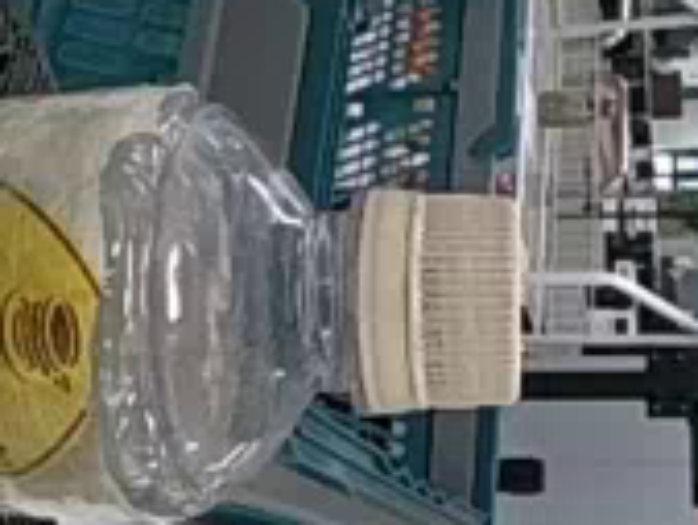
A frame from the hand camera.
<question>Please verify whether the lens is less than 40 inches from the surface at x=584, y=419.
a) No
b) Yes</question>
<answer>a) No</answer>
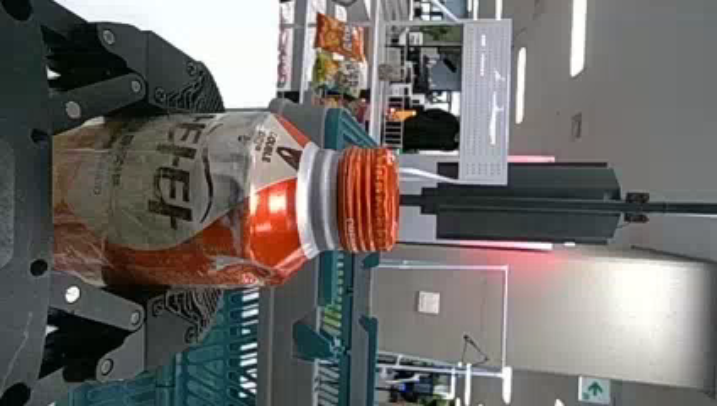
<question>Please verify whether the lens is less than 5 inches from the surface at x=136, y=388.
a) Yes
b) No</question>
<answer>b) No</answer>
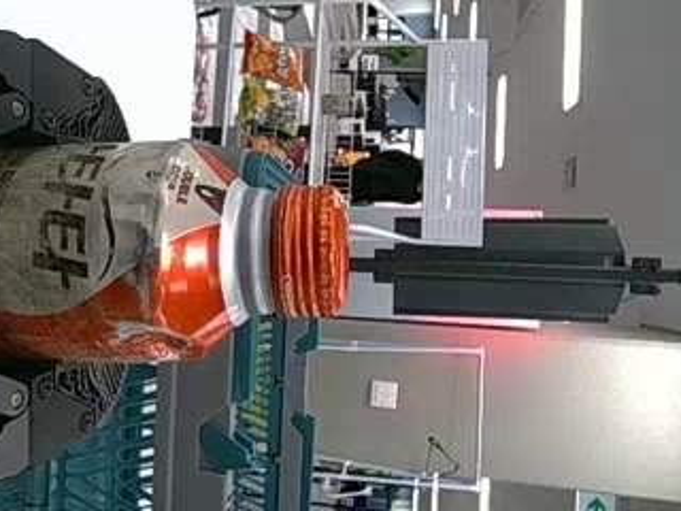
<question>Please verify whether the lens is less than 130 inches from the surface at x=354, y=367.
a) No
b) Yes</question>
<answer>b) Yes</answer>
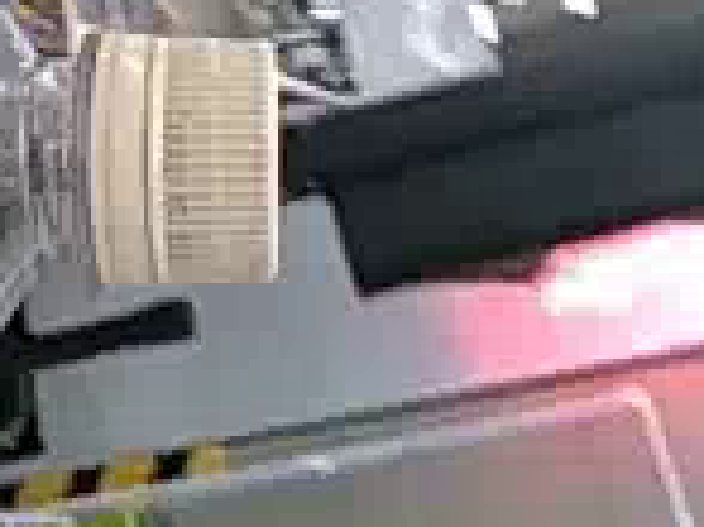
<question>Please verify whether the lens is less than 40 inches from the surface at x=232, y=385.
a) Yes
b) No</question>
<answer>b) No</answer>
